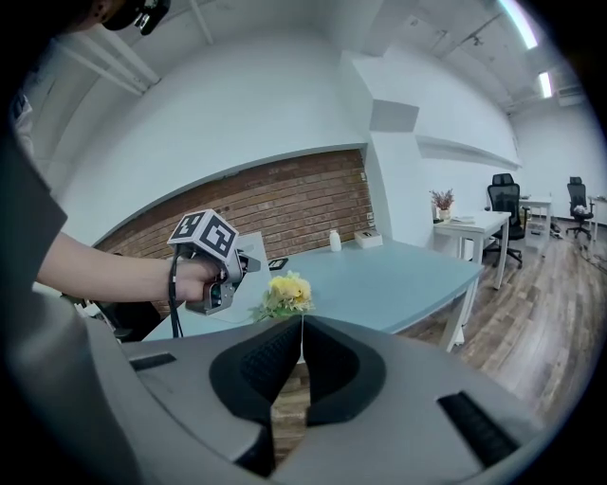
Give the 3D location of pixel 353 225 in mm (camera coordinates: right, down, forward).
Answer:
(357, -124, 1008)

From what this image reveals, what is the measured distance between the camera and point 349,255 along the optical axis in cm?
72.1

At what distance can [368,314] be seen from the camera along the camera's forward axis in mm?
303

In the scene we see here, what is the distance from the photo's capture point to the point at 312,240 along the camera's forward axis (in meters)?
1.003

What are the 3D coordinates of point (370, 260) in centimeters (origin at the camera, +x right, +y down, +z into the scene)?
(29.2, 7.6, 59.8)

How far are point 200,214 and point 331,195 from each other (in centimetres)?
90.0

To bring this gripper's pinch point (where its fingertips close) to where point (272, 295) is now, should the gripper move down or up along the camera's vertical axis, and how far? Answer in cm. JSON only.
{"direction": "down", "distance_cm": 9.3}

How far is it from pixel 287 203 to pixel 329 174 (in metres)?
0.356

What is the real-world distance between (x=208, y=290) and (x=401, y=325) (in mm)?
386

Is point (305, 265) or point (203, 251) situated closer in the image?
point (203, 251)

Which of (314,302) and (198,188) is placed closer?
(314,302)

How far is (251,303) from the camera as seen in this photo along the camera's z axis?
400 millimetres

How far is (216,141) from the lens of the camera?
72.2 cm

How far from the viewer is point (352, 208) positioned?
0.987 m

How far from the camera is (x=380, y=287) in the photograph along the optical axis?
38.9 centimetres

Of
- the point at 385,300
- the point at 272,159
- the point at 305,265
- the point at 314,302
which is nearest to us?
the point at 385,300

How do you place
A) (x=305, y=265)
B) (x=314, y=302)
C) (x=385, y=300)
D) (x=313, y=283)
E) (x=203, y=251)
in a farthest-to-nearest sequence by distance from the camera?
(x=305, y=265) → (x=313, y=283) → (x=314, y=302) → (x=385, y=300) → (x=203, y=251)

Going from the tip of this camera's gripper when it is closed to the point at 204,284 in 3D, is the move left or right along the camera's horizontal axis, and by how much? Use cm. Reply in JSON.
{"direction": "left", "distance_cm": 14.9}

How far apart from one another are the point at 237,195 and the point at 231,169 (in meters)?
0.188

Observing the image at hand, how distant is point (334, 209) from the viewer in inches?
38.56

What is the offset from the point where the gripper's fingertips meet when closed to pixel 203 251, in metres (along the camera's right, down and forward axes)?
(-0.134, -0.041, 0.069)

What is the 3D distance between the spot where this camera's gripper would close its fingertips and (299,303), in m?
0.280

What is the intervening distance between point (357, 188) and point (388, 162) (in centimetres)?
27.7

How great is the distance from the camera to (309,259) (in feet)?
2.686

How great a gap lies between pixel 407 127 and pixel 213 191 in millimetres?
1444

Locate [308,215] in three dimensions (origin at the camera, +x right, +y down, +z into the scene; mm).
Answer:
(31, -190, 975)

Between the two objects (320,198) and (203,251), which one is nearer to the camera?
(203,251)
